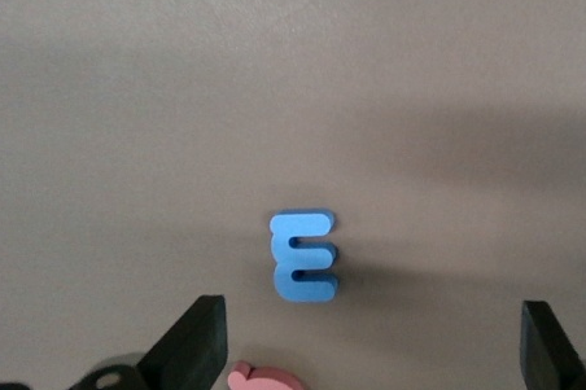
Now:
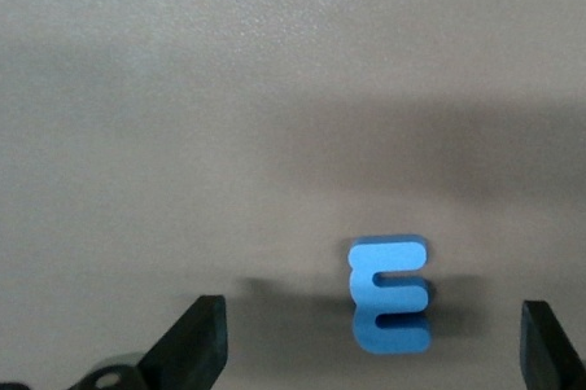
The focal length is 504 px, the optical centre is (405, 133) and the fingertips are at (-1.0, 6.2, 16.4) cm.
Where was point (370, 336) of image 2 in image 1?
[287, 287]
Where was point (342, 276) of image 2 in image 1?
[265, 239]
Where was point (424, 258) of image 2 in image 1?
[330, 227]
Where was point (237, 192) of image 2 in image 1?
[186, 172]
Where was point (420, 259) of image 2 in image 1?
[327, 227]
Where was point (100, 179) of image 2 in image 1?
[79, 160]
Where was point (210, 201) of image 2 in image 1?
[164, 180]
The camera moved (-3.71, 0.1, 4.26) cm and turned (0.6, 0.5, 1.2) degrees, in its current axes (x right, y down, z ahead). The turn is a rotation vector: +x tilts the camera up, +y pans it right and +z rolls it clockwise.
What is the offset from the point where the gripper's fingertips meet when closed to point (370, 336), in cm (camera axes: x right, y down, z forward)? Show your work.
Same point in image 1: (287, 287)
Lens distortion: small
Corrected for the turn = (287, 287) rotated by (-0.6, -0.5, -1.2) degrees = (285, 296)
Disparity in x = 285 - 370 = -85 px
Pixels from centre = 285 - 405 = -120 px
Depth = (focal length * move right - pixels from centre * move ahead) / disparity = (504 * (-3.71) - (-120) * 4.26) / (-85) = (-1869.84 - (-511.2)) / (-85) = -1358.64 / (-85) = 16.0 cm
Right of the camera = (x - centre x) * depth / focal length = (370 - 405) * 16.0 / 504 = -1.1 cm
Down from the camera = (y - centre y) * depth / focal length = (336 - 133) * 16.0 / 504 = 6.4 cm
Offset = (right, down, depth) - fingertips = (-1.1, 6.4, 16.0) - (-1.0, 6.2, 16.4) = (-0.1, 0.2, -0.4) cm
Between the fingers? yes
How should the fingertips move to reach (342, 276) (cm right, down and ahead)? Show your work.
Same point in image 1: (265, 239)
Lens distortion: small
Corrected for the turn = (265, 239) rotated by (-0.6, -0.5, -1.2) degrees = (262, 248)
Disparity in x = 262 - 342 = -80 px
Pixels from centre = 262 - 405 = -143 px
Depth = (focal length * move right - pixels from centre * move ahead) / disparity = (504 * (-3.71) - (-143) * 4.26) / (-80) = (-1869.84 - (-609.18)) / (-80) = -1260.66 / (-80) = 15.8 cm
Right of the camera = (x - centre x) * depth / focal length = (342 - 405) * 15.8 / 504 = -2.0 cm
Down from the camera = (y - centre y) * depth / focal length = (276 - 133) * 15.8 / 504 = 4.5 cm
Offset = (right, down, depth) - fingertips = (-2.0, 4.5, 15.8) - (-1.0, 6.2, 16.4) = (-1.0, -1.7, -0.6) cm
Between the fingers? maybe
